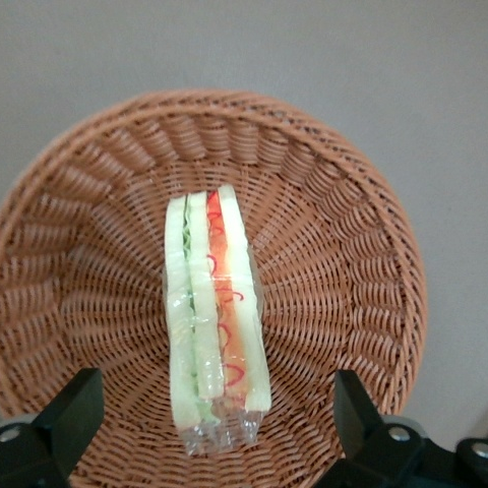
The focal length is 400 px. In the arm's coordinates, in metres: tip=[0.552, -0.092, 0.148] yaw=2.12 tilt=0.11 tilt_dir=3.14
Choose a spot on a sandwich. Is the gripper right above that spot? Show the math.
Sandwich: pixel (212, 320)
Going straight down, the gripper lands at: (222, 350)
Error right in the picture ≈ -0.004 m
Error up in the picture ≈ 0.012 m
Picture right, in the arm's axes = (cos(yaw), sin(yaw)) = (cos(2.12), sin(2.12)) = (-0.522, 0.853)
Picture up, in the arm's axes = (-sin(yaw), cos(yaw)) = (-0.853, -0.522)
Move = error right × picture right + error up × picture up = -0.004 × (-0.522, 0.853) + 0.012 × (-0.853, -0.522) = (-0.008, -0.010) m
New position = tip + move = (0.552, -0.092) + (-0.008, -0.010) = (0.544, -0.102) m
Distance to move = √((-0.008)² + (-0.010)²) = 0.013 m
Lined up (within 0.02 m)? 0.013 < 0.02, so yes
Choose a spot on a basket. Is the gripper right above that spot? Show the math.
Basket: pixel (350, 234)
Going straight down, the gripper lands at: (222, 350)
Error right in the picture ≈ 0.093 m
Error up in the picture ≈ 0.053 m
Picture right, in the arm's axes = (cos(yaw), sin(yaw)) = (cos(2.12), sin(2.12)) = (-0.522, 0.853)
Picture up, in the arm's axes = (-sin(yaw), cos(yaw)) = (-0.853, -0.522)
Move = error right × picture right + error up × picture up = 0.093 × (-0.522, 0.853) + 0.053 × (-0.853, -0.522) = (-0.094, 0.052) m
New position = tip + move = (0.552, -0.092) + (-0.094, 0.052) = (0.458, -0.040) m
Distance to move = √((-0.094)² + 0.052²) = 0.107 m
Lined up (within 0.02 m)? 0.107 ≥ 0.02, so no
